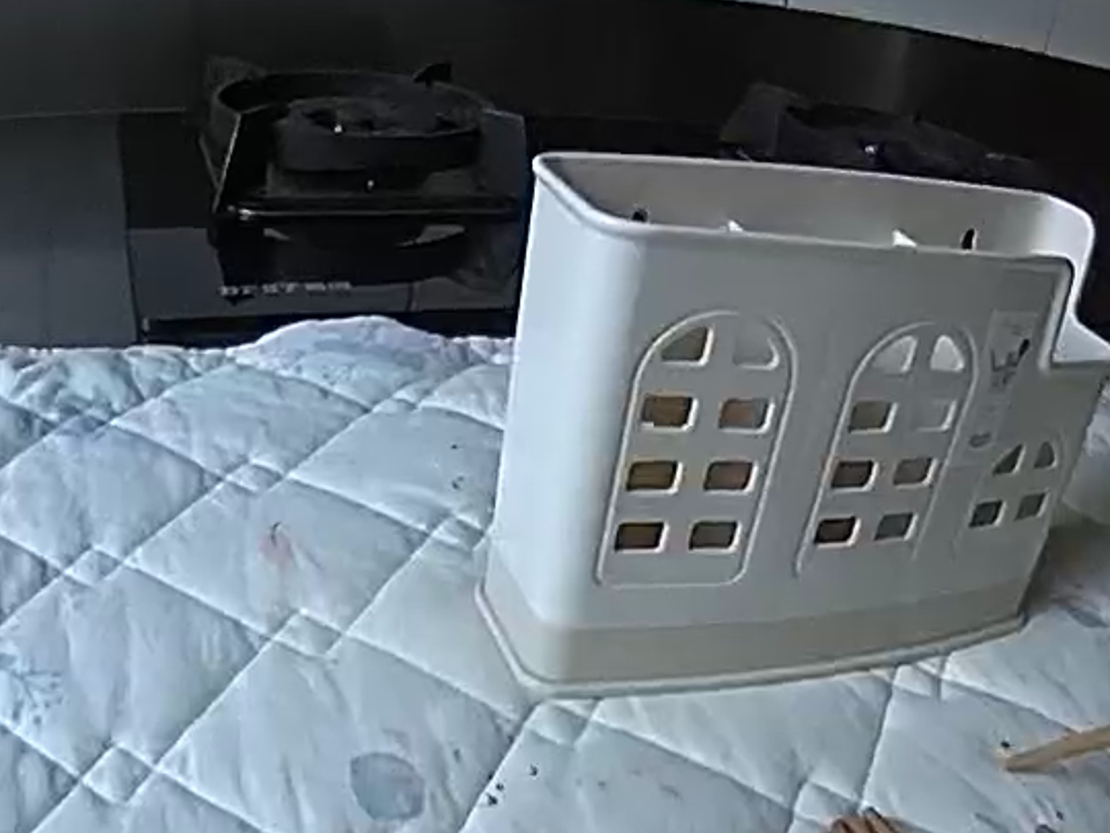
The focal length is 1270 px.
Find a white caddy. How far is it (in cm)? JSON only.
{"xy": [790, 435], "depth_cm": 34.5}
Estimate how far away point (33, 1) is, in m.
0.86
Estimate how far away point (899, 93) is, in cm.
117.1
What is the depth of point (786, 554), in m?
0.37
